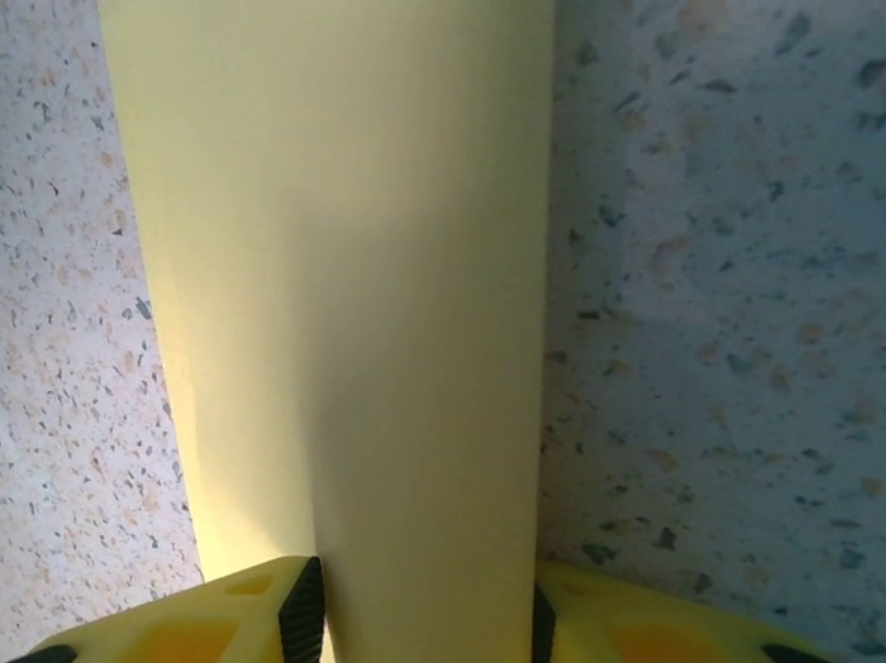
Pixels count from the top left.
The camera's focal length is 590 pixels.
Is the folded strip located at (360, 301) less than 7 centimeters from the gripper's fingertips?
Yes

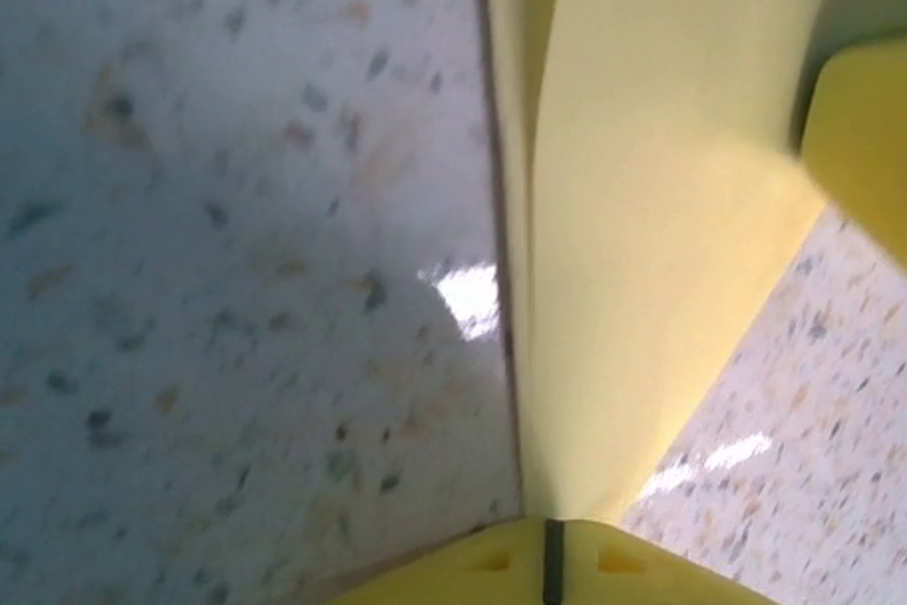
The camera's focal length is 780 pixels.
Is the sheet located at (665, 100) less than 2 centimeters from the gripper's fingertips?
No

